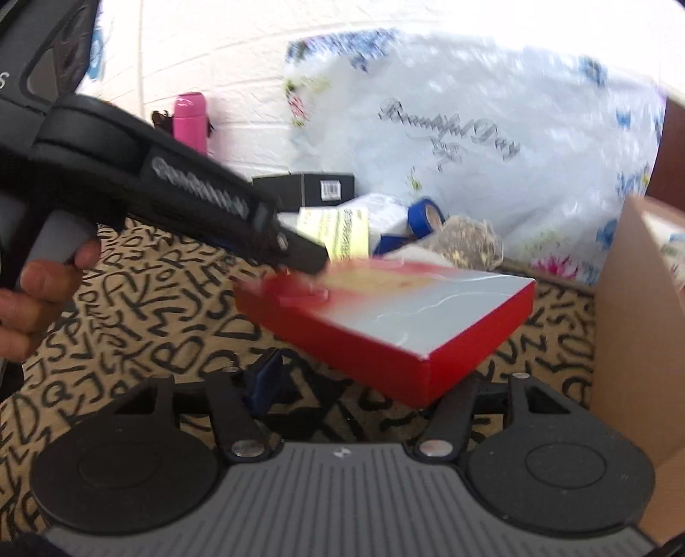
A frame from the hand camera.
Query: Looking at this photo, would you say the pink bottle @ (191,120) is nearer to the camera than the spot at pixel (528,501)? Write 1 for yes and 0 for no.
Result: 0
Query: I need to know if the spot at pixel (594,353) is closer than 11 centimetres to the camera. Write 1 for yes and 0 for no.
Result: 0
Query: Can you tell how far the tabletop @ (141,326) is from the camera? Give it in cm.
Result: Roughly 23.6 centimetres
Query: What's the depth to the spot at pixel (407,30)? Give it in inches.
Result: Roughly 10.9 inches
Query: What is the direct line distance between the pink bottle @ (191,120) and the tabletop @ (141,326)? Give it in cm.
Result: Roughly 40.6 centimetres
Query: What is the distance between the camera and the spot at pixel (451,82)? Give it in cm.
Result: Roughly 28.6 centimetres
